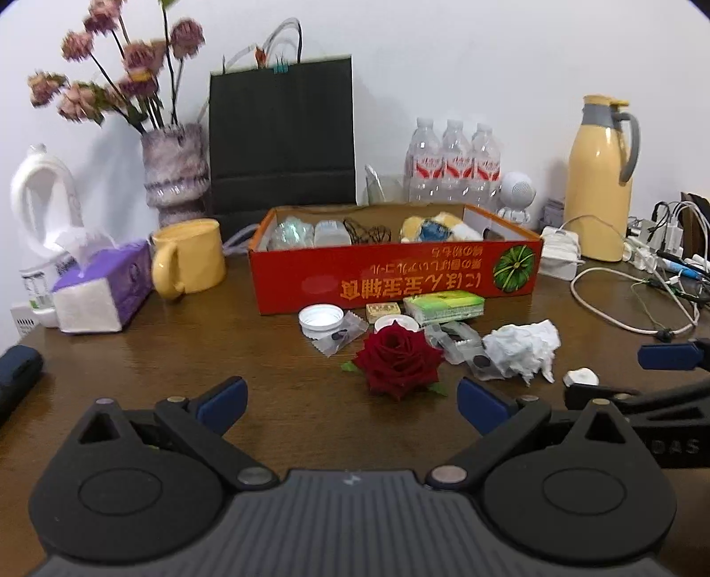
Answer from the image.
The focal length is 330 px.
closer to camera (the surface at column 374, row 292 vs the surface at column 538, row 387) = The surface at column 538, row 387
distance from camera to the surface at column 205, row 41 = 48.2 centimeters
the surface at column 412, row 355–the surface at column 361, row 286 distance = 12.6 centimeters
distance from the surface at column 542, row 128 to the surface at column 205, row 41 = 75.6 centimeters
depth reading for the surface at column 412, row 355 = 22.7 centimeters
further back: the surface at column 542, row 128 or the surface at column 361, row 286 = The surface at column 542, row 128
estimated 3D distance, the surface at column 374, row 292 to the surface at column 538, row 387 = 18.6 centimeters
